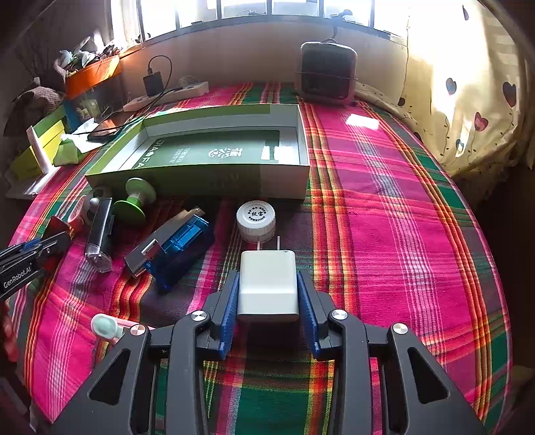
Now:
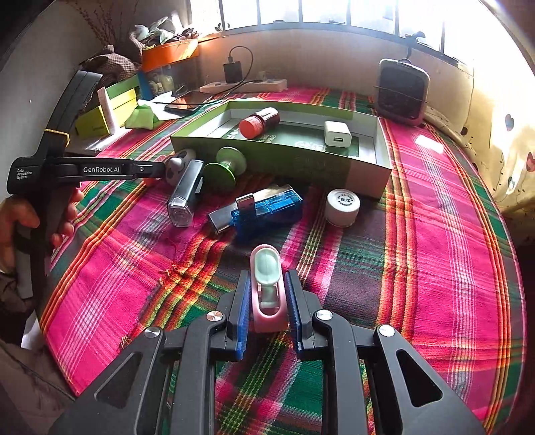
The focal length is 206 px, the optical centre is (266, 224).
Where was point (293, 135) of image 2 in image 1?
[209, 143]
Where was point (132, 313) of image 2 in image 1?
[86, 367]
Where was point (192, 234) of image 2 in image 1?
[115, 279]
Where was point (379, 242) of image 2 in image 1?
[306, 252]
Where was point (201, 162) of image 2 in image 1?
[109, 201]
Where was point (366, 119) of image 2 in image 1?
[286, 110]
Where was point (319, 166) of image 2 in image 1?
[229, 180]
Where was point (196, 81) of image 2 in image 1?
[121, 98]
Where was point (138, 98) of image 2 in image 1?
[66, 129]
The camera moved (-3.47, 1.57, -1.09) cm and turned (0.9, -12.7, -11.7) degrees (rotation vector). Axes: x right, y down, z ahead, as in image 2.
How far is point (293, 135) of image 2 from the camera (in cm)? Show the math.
Match in image 1: (209, 143)
Lens distortion: too large to triangulate
Depth by eye ≈ 25.9 cm
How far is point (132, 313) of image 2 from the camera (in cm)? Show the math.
Match in image 1: (86, 367)
Lens distortion: too large to triangulate
Depth by eye ≈ 11.5 cm
